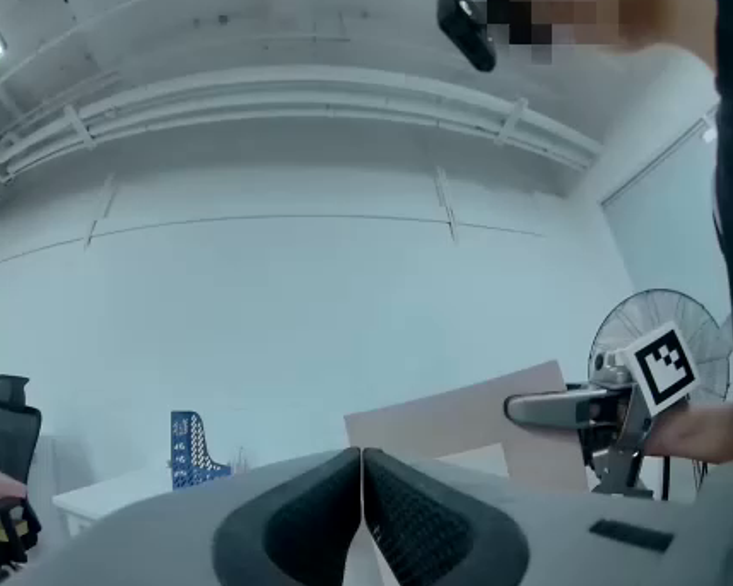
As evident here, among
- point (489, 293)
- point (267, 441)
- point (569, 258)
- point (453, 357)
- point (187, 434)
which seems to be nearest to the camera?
point (187, 434)

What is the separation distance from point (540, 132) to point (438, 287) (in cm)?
144.4

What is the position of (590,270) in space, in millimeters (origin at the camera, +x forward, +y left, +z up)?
(1725, -1777, 229)

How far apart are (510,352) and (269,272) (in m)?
1.408

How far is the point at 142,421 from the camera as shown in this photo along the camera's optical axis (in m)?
0.929

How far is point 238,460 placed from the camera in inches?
37.21

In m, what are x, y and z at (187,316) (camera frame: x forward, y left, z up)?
(1.176, 0.939, -0.104)

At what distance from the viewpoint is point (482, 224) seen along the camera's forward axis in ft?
5.494

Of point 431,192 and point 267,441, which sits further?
point 431,192

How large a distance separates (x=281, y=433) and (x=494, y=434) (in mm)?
1086

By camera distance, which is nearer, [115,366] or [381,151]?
[115,366]

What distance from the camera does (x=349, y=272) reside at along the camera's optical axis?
1392 mm

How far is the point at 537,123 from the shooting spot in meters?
1.457

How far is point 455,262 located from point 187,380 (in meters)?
1.605

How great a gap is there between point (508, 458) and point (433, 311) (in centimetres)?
118.6

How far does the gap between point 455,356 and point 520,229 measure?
1.108 meters

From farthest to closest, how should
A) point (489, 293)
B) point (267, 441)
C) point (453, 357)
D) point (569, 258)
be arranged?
1. point (569, 258)
2. point (489, 293)
3. point (453, 357)
4. point (267, 441)

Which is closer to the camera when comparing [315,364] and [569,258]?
[315,364]

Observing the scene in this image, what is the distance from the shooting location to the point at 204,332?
116.1 centimetres

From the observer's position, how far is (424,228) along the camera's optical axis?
62.28 inches

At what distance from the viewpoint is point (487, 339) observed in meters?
1.356

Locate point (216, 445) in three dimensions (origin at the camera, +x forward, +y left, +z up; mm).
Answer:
(952, 698, -690)

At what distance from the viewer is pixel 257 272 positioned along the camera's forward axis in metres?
1.319
